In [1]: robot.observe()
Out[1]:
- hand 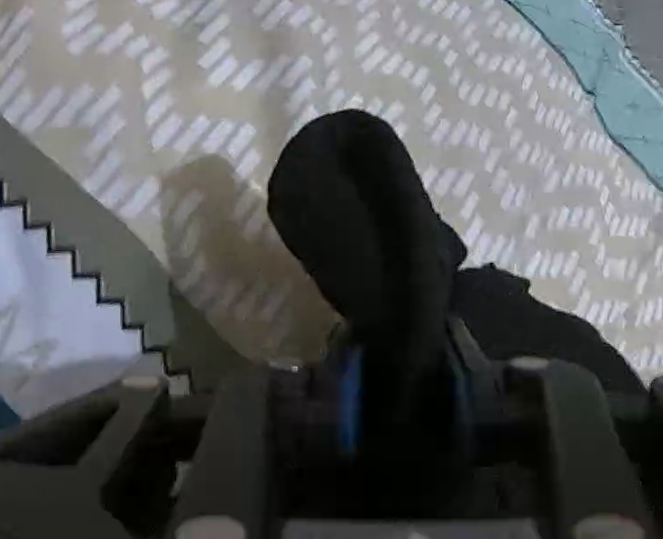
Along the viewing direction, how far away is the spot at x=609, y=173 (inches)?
14.1
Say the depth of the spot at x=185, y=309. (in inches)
7.7
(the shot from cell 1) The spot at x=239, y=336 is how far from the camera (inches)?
8.1
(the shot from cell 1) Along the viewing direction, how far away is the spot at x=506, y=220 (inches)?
11.3
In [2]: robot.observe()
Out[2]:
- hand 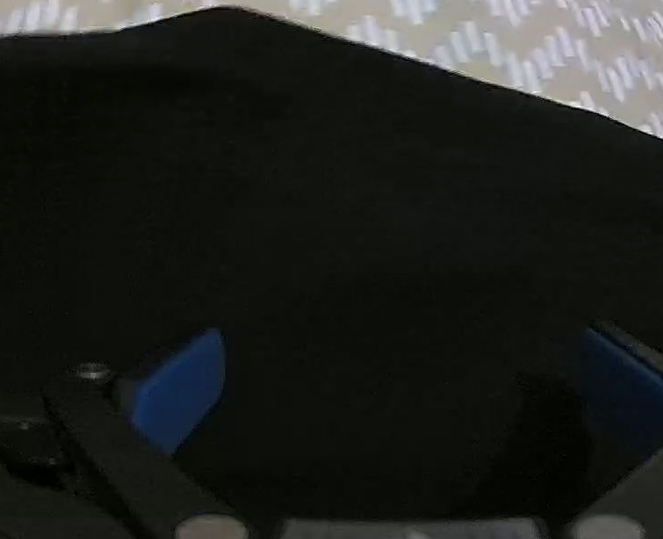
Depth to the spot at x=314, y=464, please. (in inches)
6.4
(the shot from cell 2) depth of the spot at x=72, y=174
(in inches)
6.9
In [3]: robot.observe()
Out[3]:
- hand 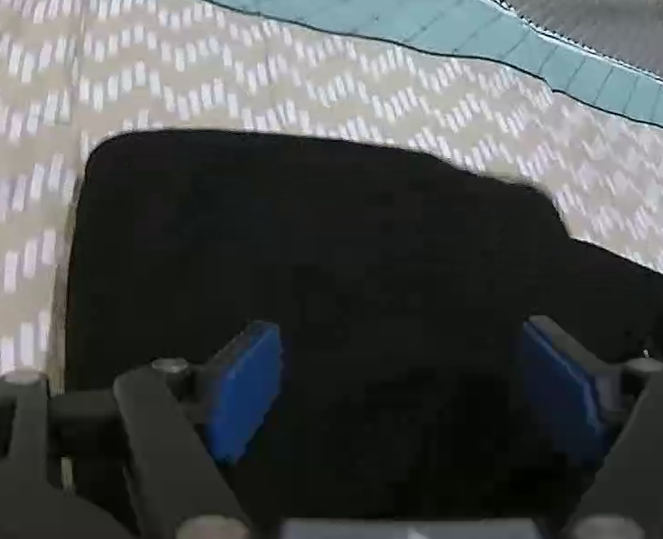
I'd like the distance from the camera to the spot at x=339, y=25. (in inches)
15.7
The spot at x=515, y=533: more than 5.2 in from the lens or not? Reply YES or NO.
NO
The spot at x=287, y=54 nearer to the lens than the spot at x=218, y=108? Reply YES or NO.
NO
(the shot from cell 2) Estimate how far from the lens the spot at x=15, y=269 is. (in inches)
6.4
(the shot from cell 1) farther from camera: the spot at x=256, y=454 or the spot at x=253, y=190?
spot at x=253, y=190
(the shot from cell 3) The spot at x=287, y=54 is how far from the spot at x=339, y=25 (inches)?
2.3
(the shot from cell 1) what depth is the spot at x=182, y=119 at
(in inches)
8.4
